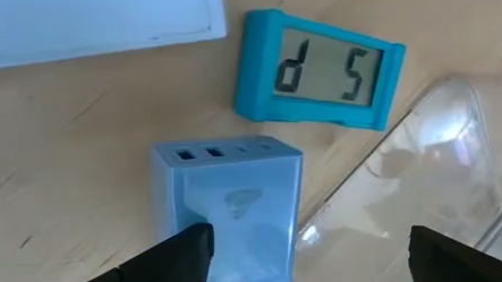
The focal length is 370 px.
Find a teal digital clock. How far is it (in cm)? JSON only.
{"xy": [321, 70], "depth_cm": 12.9}
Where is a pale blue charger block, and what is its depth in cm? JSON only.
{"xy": [230, 223], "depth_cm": 10.9}
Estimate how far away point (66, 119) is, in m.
0.105
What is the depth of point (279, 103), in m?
0.124
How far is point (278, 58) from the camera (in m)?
0.118
